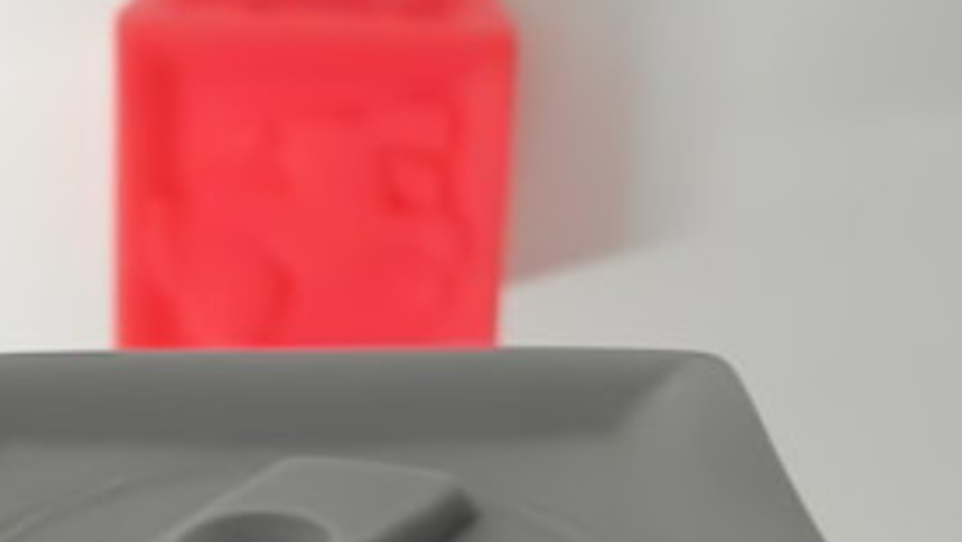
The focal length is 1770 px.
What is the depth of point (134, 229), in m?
0.243
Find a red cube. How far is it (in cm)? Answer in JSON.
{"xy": [309, 120], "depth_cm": 23.9}
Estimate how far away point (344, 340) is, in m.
0.248
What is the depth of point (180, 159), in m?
0.241
